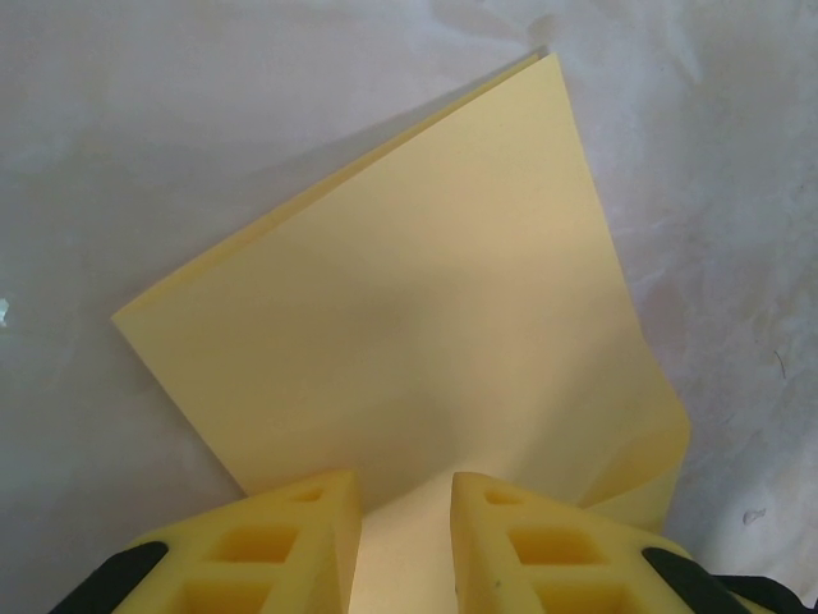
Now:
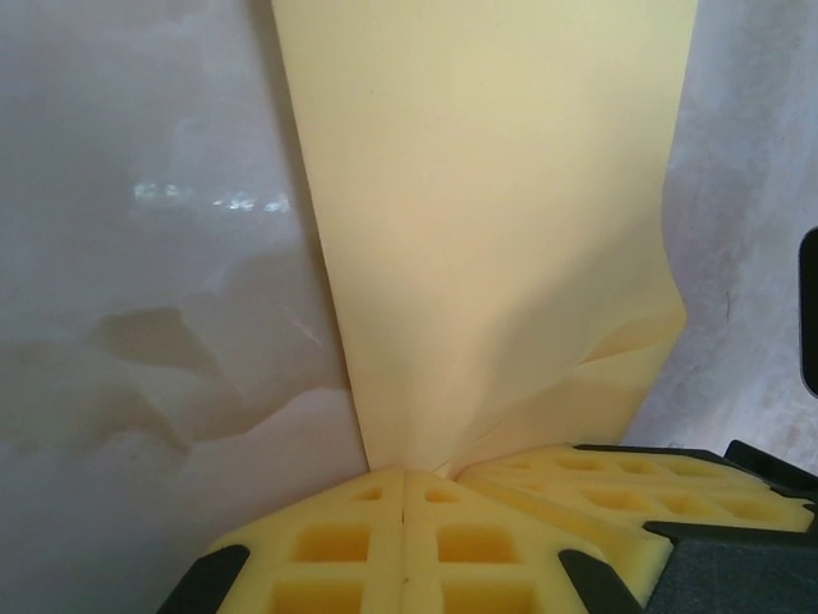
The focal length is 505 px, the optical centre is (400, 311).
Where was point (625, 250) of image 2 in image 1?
[621, 370]
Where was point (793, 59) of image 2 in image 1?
[784, 117]
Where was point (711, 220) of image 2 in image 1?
[727, 297]
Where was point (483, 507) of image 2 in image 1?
moved
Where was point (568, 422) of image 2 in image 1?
hidden
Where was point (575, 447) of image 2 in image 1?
hidden
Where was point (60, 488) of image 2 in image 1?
out of view
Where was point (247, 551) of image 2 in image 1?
on the gripper
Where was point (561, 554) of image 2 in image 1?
on the gripper
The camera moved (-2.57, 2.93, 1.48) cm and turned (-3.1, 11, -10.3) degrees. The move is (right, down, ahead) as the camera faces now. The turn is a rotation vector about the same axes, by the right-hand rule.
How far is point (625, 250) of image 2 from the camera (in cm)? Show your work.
Match in image 1: (621, 370)
Lens distortion: small
Corrected for the turn = (621, 370) rotated by (3.1, -11, 10.3) degrees = (502, 367)
Disparity in x = 502 - 625 = -123 px
Pixels from centre = 502 - 400 = 102 px
Depth = (focal length * move right - pixels from centre * move ahead) / disparity = (505 * (-2.57) - 102 * 1.48) / (-123) = (-1297.85 - 150.96) / (-123) = -1448.81 / (-123) = 11.8 cm
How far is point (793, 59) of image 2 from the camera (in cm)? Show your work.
Match in image 1: (784, 117)
Lens distortion: small
Corrected for the turn = (784, 117) rotated by (3.1, -11, 10.3) degrees = (681, 167)
Disparity in x = 681 - 793 = -112 px
Pixels from centre = 681 - 400 = 281 px
Depth = (focal length * move right - pixels from centre * move ahead) / disparity = (505 * (-2.57) - 281 * 1.48) / (-112) = (-1297.85 - 415.88) / (-112) = -1713.73 / (-112) = 15.3 cm
